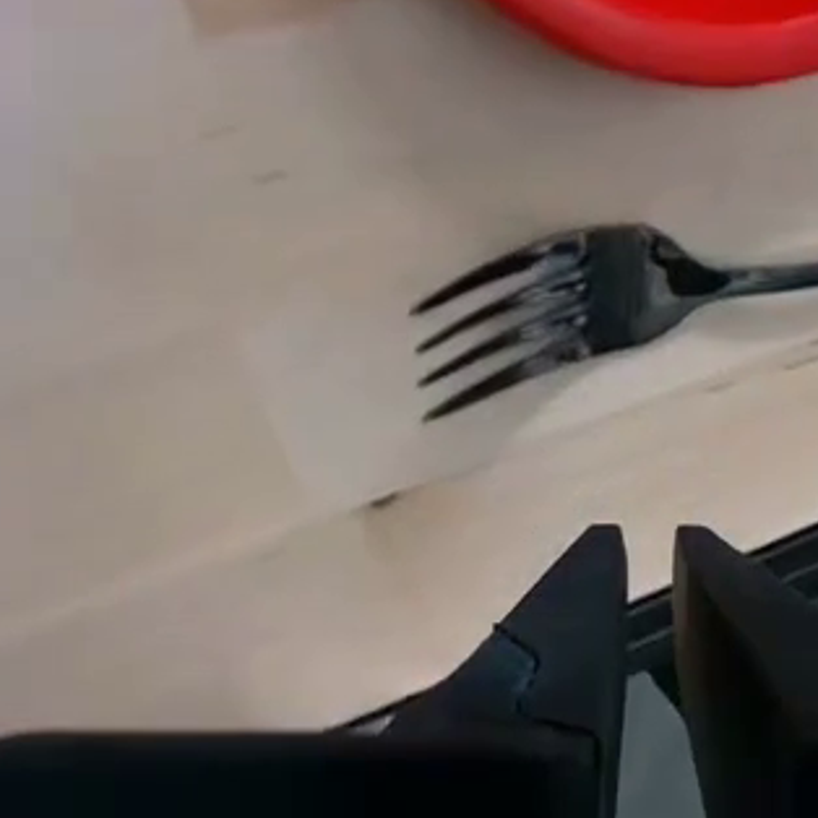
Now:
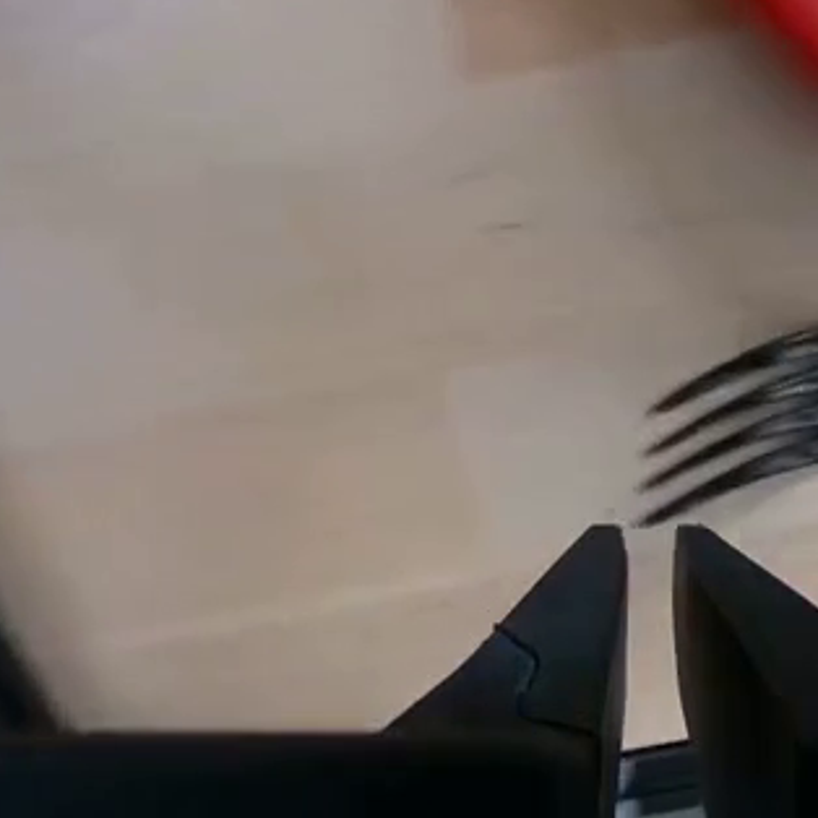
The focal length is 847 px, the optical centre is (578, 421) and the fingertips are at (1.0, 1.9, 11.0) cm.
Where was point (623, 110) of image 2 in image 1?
[349, 60]
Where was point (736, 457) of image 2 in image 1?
[507, 361]
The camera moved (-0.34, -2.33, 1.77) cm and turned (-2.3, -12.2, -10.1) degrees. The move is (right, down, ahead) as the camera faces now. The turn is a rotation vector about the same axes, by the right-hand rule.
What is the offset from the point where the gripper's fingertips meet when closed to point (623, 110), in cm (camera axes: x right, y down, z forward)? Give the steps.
Match in image 1: (349, 60)
Lens distortion: small
Without the rotation = (349, 60) rotated by (2.3, 12.2, 10.1) degrees = (600, 10)
Disparity in y = 10 - 110 = -100 px
Pixels from centre = 10 - 421 = -411 px
Depth = (focal length * move down - pixels from centre * move ahead) / disparity = (847 * (-2.33) - (-411) * 1.77) / (-100) = (-1973.51 - (-727.47)) / (-100) = -1246.04 / (-100) = 12.5 cm
Right of the camera = (x - centre x) * depth / focal length = (623 - 578) * 12.5 / 847 = 0.7 cm
Down from the camera = (y - centre y) * depth / focal length = (110 - 421) * 12.5 / 847 = -4.6 cm
From the fingertips = (right, down, depth) - fingertips = (0.7, -4.6, 12.5) - (1.0, 1.9, 11.0) = (-0.3, -6.5, 1.5) cm
Is that point where the fingertips would close? no
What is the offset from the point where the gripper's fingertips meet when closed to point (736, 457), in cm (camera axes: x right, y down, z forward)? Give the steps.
Match in image 1: (507, 361)
Lens distortion: small
Without the rotation = (507, 361) rotated by (2.3, 12.2, 10.1) degrees = (702, 331)
Disparity in y = 331 - 457 = -126 px
Pixels from centre = 331 - 421 = -90 px
Depth = (focal length * move down - pixels from centre * move ahead) / disparity = (847 * (-2.33) - (-90) * 1.77) / (-126) = (-1973.51 - (-159.3)) / (-126) = -1814.21 / (-126) = 14.4 cm
Right of the camera = (x - centre x) * depth / focal length = (736 - 578) * 14.4 / 847 = 2.7 cm
Down from the camera = (y - centre y) * depth / focal length = (457 - 421) * 14.4 / 847 = 0.6 cm
From the fingertips = (right, down, depth) - fingertips = (2.7, 0.6, 14.4) - (1.0, 1.9, 11.0) = (1.7, -1.3, 3.4) cm
Is that point where the fingertips would close? no
